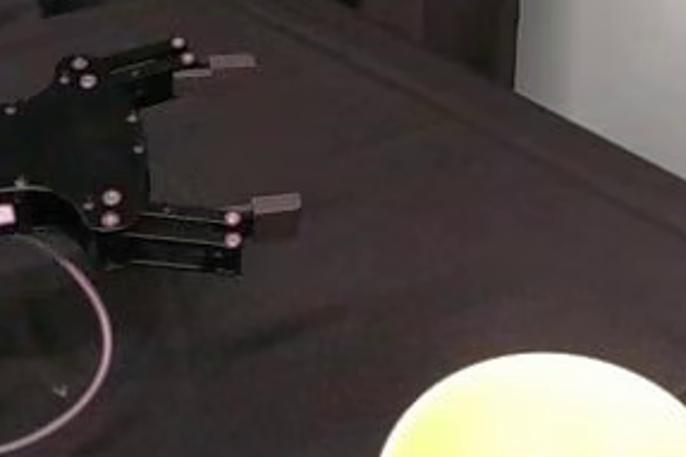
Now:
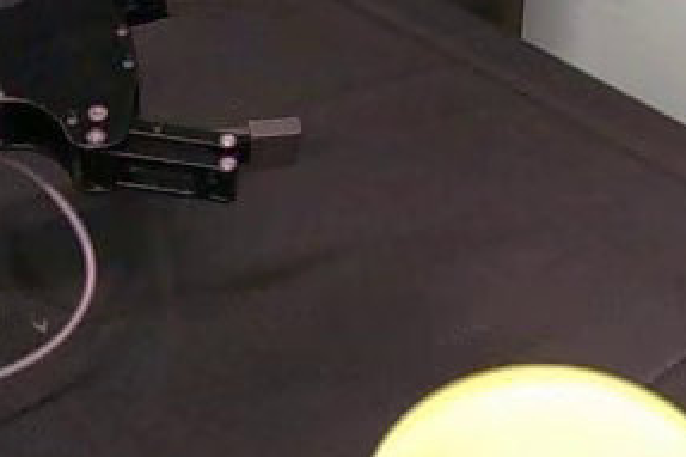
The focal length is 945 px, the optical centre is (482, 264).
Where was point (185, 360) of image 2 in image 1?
[197, 419]
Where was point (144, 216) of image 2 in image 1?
[156, 280]
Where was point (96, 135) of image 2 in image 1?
[111, 218]
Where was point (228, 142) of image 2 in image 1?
[232, 219]
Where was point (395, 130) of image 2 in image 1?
[393, 187]
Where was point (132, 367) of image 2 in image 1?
[148, 428]
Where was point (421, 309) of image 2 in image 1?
[420, 364]
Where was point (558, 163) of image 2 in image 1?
[549, 215]
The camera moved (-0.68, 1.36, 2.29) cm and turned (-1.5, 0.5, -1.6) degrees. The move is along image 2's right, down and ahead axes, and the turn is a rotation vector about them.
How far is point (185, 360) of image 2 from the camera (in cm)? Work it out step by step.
Match in image 1: (197, 419)
Lens distortion: small
Without the rotation = (197, 419) rotated by (1.5, -0.5, 1.6) degrees = (185, 386)
Shift in y = 386 - 360 = 26 px
Pixels from centre = 386 - 264 = 122 px
Depth = (focal length · move down - pixels from centre · move ahead) / shift = (945 · 1.36 - 122 · 2.29) / 26 = (1285.2 - 279.38) / 26 = 1005.82 / 26 = 38.7 cm
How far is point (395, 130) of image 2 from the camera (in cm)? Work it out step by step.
Match in image 1: (393, 187)
Lens distortion: small
Without the rotation = (393, 187) rotated by (1.5, -0.5, 1.6) degrees = (387, 159)
Shift in y = 159 - 130 = 29 px
Pixels from centre = 159 - 264 = -105 px
Depth = (focal length · move down - pixels from centre · move ahead) / shift = (945 · 1.36 - (-105) · 2.29) / 29 = (1285.2 - (-240.45)) / 29 = 1525.65 / 29 = 52.6 cm
